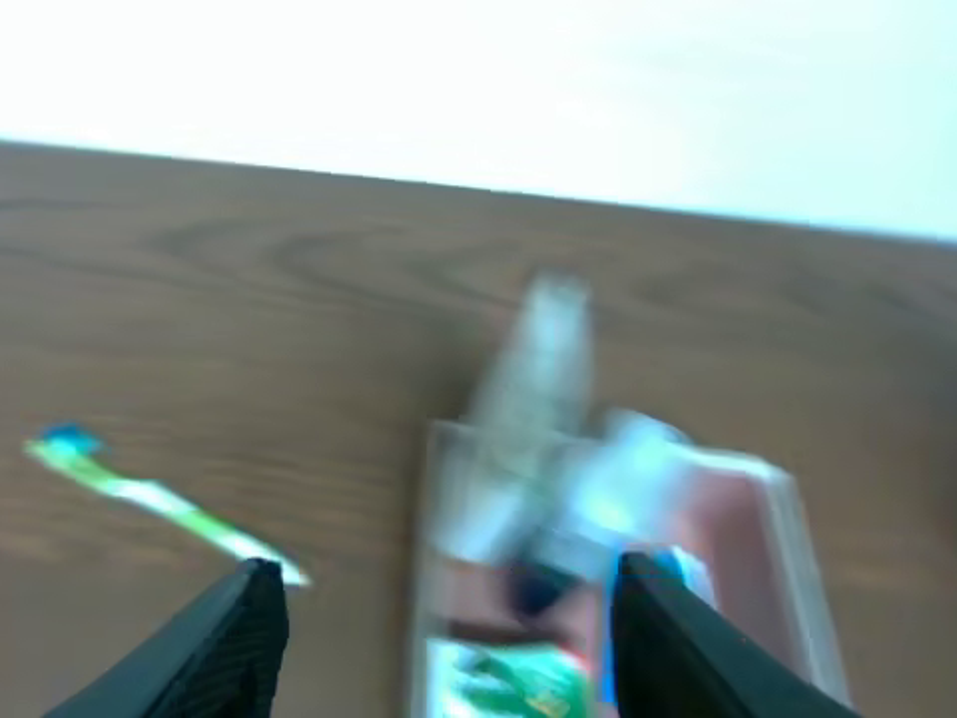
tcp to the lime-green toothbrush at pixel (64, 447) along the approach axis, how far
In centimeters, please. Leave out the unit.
27.2
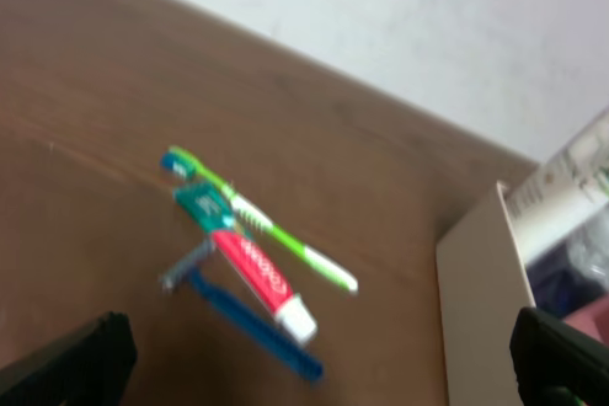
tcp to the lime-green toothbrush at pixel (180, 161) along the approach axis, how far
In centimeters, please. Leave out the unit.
23.0
